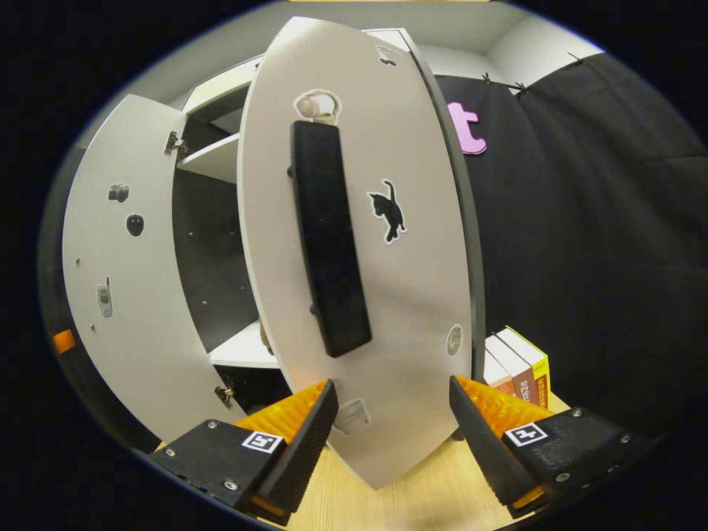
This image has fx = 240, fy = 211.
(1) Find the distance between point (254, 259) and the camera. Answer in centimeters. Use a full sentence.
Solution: Seen from the camera, point (254, 259) lies at a depth of 12.5 centimeters.
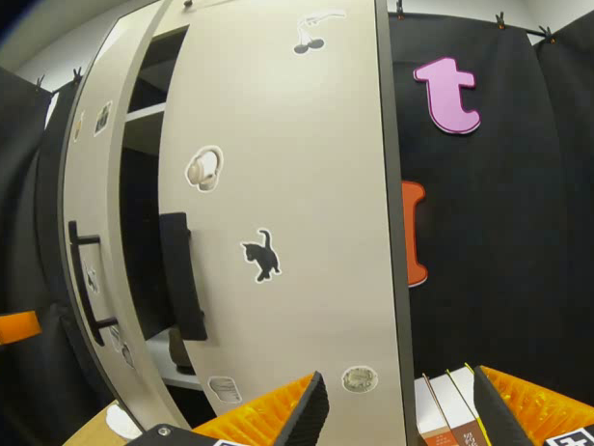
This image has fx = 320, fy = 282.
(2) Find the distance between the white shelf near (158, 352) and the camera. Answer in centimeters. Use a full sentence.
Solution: Seen from the camera, the white shelf near (158, 352) lies at a depth of 51.9 centimeters.
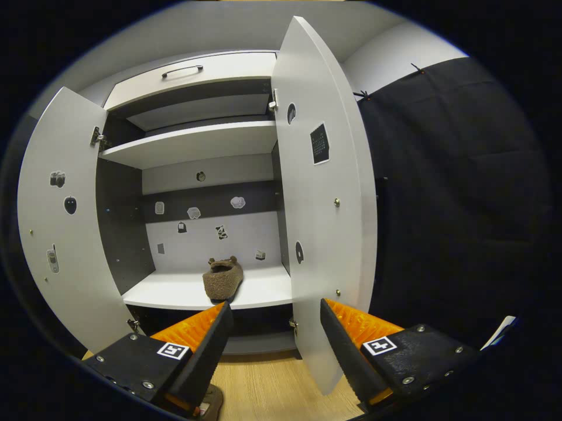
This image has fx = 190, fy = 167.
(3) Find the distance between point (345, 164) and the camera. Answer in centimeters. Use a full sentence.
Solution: Seen from the camera, point (345, 164) lies at a depth of 14.2 centimeters.
